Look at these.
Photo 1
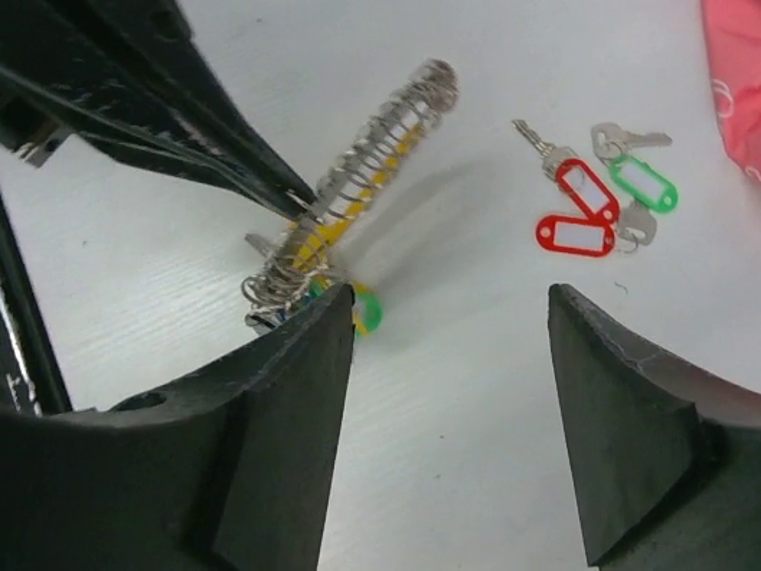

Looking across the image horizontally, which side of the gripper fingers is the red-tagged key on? right
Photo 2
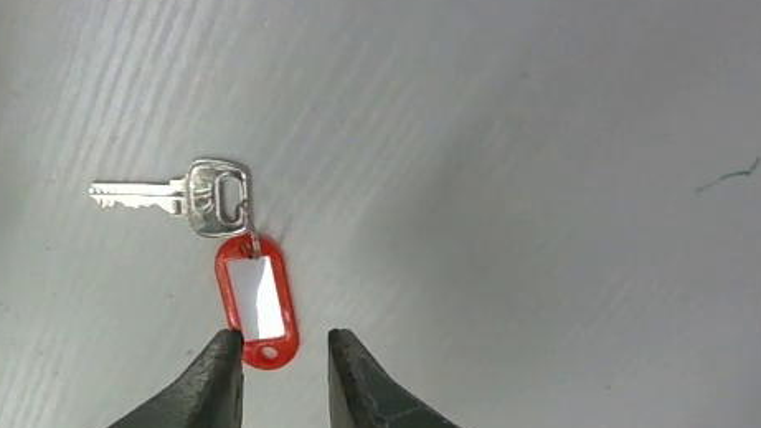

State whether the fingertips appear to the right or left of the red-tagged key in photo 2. right
